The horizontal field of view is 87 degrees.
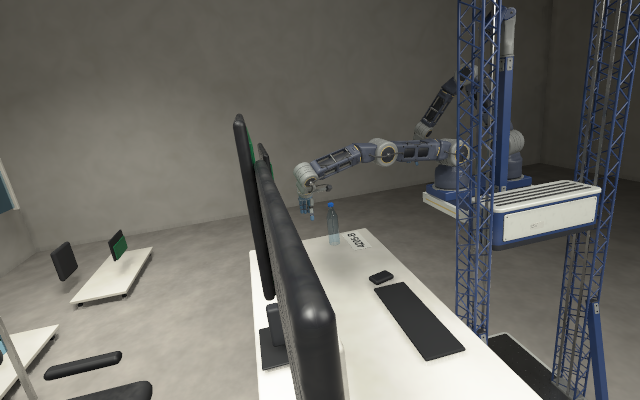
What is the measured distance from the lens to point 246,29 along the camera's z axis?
4.50 m

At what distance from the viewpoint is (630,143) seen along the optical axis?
15.241 feet

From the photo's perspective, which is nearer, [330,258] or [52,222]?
[330,258]

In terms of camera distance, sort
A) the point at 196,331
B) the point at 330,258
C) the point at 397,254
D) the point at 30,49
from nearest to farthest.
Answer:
the point at 330,258, the point at 196,331, the point at 397,254, the point at 30,49

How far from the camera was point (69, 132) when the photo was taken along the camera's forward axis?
14.285ft

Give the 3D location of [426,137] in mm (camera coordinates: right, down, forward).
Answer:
(554, -325, 1747)

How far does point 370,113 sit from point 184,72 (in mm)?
2704

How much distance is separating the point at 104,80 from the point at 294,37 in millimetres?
2532

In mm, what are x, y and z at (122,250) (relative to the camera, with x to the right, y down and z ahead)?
(-2080, 532, 3540)

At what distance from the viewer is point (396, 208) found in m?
4.69

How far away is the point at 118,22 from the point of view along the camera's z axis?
416.2 centimetres

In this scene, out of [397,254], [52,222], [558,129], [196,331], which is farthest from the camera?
[558,129]

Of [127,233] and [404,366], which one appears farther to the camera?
[127,233]

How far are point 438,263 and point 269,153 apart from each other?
2.93m

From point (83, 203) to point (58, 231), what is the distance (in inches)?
20.82

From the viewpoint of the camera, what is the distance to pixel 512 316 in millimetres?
2344

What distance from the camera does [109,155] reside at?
452.9 centimetres

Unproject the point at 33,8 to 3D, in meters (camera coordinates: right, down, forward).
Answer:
(-3.360, -2.246, 3.941)

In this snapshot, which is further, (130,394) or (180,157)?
(180,157)

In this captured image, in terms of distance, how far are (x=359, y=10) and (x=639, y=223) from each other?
165.48 inches

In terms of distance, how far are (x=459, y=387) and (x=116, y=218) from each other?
5010mm

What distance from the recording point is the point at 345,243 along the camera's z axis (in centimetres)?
204.5

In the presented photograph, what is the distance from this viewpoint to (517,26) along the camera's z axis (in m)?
5.36
